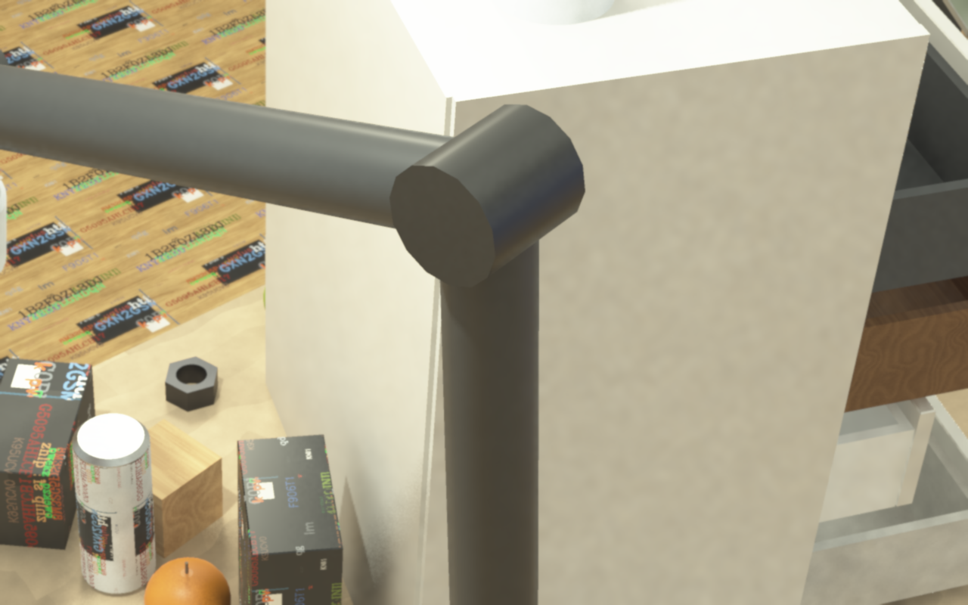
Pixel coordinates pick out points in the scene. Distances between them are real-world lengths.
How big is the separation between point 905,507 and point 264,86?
88.63 inches

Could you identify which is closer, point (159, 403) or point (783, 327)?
point (783, 327)

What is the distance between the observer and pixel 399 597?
143.6 cm

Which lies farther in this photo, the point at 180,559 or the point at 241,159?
the point at 180,559

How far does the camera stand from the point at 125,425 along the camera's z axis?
1511 mm

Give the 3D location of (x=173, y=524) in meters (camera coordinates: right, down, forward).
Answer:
(-0.226, 0.161, 1.588)

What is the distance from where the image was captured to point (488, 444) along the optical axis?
1.014 m

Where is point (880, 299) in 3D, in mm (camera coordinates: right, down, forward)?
(279, -2, 1535)

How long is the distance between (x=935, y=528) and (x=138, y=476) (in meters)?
0.564

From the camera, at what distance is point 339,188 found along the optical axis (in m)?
0.989

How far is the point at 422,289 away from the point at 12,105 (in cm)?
26.0

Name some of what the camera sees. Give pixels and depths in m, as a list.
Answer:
- can [114, 503]: 1.506 m

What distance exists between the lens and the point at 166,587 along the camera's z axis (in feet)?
4.946

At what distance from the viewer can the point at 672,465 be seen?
1.392 meters

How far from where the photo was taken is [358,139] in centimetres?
98.8

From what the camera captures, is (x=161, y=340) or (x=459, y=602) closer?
(x=459, y=602)

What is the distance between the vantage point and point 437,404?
4.225 ft

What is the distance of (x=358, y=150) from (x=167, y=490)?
2.107 ft
